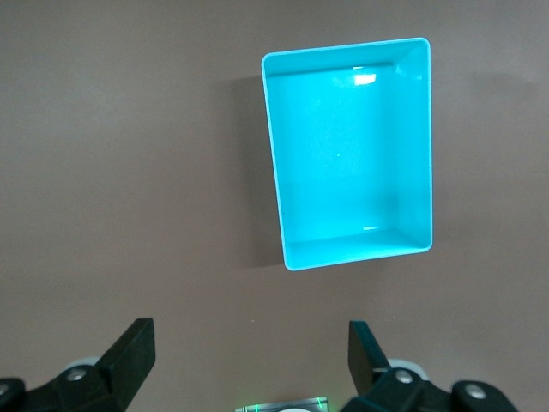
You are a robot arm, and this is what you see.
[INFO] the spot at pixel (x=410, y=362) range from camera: 27 inches
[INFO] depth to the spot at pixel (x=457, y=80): 23 inches
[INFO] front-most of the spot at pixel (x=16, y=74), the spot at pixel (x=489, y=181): the spot at pixel (x=16, y=74)
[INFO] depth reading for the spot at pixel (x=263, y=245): 24 inches
